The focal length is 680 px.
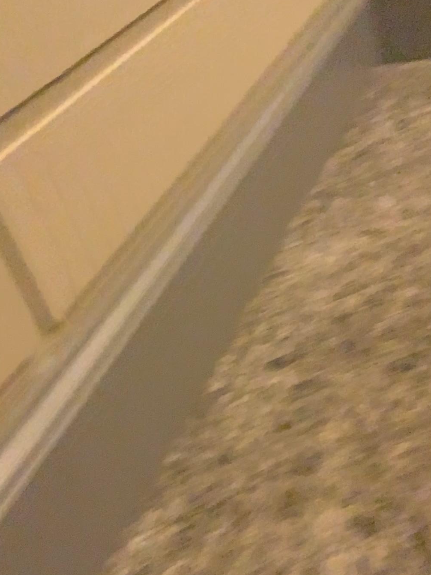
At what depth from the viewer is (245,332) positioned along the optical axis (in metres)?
1.48

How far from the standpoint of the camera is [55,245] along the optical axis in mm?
1022

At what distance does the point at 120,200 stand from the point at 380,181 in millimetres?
955

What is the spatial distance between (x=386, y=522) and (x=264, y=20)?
1.24 meters

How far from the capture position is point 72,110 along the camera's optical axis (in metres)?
1.06

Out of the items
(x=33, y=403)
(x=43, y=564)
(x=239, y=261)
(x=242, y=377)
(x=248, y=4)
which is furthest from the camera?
(x=248, y=4)

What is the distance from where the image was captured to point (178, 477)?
120cm

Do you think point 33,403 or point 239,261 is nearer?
point 33,403

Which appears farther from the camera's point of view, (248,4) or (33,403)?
(248,4)

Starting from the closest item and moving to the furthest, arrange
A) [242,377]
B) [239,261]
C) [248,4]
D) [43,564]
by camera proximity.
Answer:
[43,564], [242,377], [239,261], [248,4]

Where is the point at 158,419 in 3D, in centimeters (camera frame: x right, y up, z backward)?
(-10, -23, -120)

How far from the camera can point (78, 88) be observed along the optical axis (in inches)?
42.3

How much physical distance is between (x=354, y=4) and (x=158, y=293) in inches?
62.4

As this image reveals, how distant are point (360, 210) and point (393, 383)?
2.16ft

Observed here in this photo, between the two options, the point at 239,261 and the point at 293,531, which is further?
the point at 239,261

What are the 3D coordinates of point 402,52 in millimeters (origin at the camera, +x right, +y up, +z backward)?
(704, 880, -2594)

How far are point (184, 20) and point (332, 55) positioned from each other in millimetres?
849

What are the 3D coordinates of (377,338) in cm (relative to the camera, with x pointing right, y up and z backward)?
(32, -10, -136)

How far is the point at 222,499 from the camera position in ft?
3.72

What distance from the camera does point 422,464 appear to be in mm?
1083

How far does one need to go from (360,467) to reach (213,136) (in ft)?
2.49

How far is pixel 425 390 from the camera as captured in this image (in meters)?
1.21

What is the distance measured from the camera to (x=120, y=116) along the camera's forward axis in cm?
117
